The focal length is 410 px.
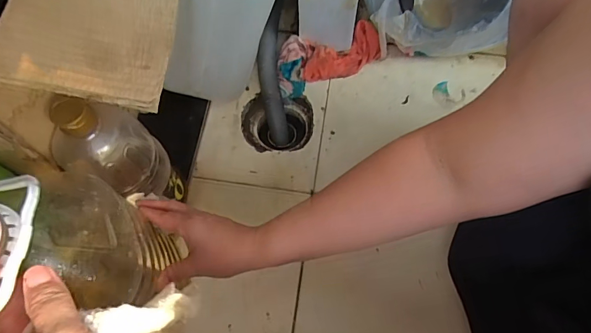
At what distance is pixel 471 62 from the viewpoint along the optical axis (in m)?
0.72

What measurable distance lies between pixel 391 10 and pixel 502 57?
0.697ft

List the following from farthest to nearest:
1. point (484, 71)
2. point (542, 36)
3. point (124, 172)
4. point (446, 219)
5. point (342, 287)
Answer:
point (484, 71), point (342, 287), point (124, 172), point (446, 219), point (542, 36)

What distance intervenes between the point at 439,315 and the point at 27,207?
1.699 feet

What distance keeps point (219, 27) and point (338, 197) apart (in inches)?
11.27

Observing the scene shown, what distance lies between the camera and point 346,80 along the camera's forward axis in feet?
2.36

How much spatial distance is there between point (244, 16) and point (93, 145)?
0.24 metres

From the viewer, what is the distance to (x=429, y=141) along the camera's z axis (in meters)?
0.37

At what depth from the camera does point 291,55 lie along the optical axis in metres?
0.69

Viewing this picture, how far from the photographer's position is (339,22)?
0.64 meters

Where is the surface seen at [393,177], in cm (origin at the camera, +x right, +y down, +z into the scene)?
(9.1, 1.0, 38.2)

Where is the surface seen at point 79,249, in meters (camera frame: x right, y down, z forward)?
(-0.168, 0.064, 0.320)

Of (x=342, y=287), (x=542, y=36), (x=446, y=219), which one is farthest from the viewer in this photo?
(x=342, y=287)

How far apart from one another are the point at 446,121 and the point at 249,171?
1.167 ft

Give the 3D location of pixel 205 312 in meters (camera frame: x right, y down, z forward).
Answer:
(-0.121, 0.196, 0.557)

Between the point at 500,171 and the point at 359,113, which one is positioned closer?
the point at 500,171

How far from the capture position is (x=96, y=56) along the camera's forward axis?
0.34 metres

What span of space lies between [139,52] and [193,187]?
0.32m

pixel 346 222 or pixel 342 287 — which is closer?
pixel 346 222

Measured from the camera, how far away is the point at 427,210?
369 millimetres

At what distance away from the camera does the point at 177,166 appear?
63.8cm

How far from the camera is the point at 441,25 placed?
0.67m
